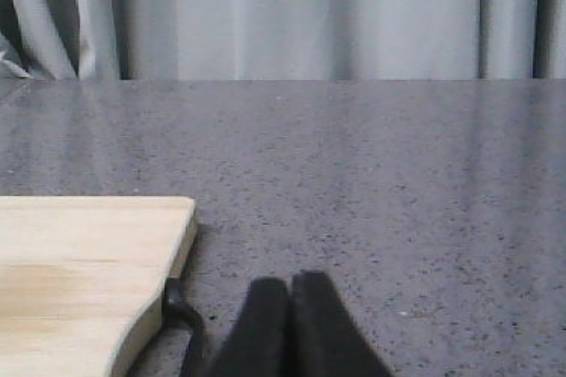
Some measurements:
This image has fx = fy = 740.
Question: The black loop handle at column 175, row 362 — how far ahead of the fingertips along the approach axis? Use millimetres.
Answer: About 140 millimetres.

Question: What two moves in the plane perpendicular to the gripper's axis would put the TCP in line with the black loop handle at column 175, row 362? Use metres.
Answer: Left: 0.045 metres, down: 0.115 metres.

